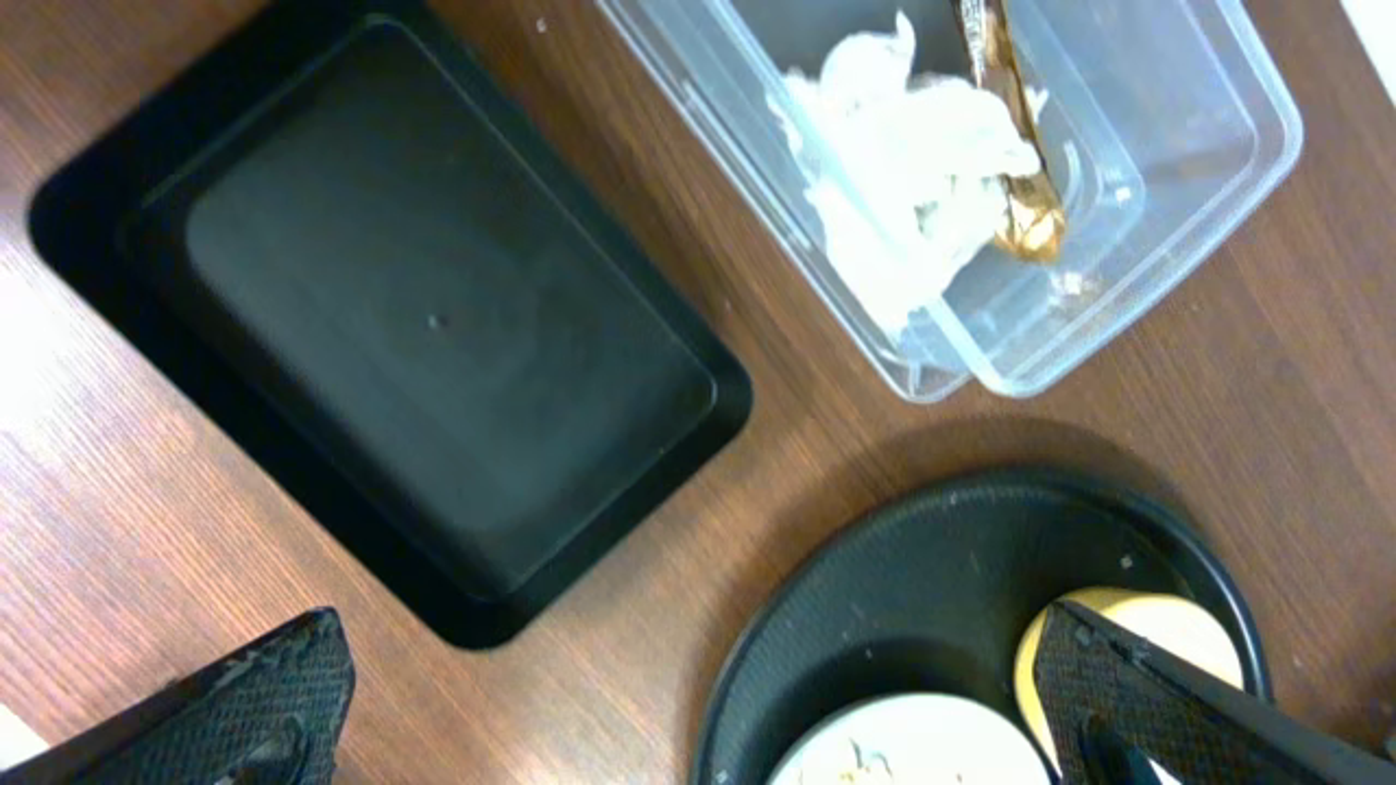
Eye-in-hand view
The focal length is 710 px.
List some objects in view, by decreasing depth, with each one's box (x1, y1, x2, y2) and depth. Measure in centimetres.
1. black round tray: [691, 469, 1272, 785], 40.2 cm
2. yellow round object: [1014, 587, 1243, 772], 37.3 cm
3. gold foil wrapper: [951, 0, 1067, 262], 36.6 cm
4. clear plastic container: [598, 0, 1302, 403], 35.4 cm
5. white crumpled plastic bag: [785, 13, 1043, 336], 34.3 cm
6. black rectangular tray: [31, 0, 750, 648], 33.6 cm

